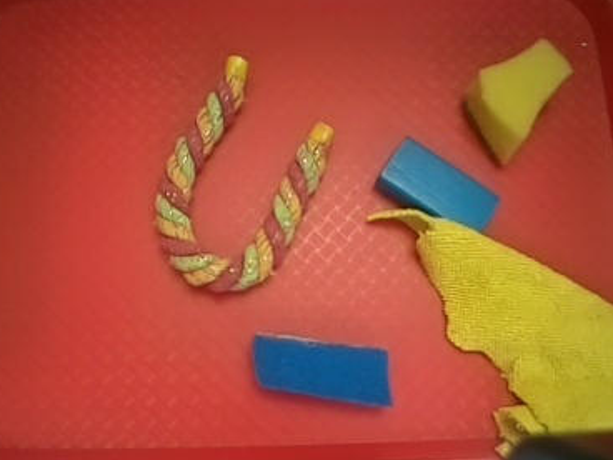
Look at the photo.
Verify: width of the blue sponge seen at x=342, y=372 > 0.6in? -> Yep.
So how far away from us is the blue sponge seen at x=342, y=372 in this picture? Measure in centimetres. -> The camera is 27.2cm from the blue sponge seen at x=342, y=372.
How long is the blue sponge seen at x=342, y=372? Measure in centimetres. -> around 6.6cm
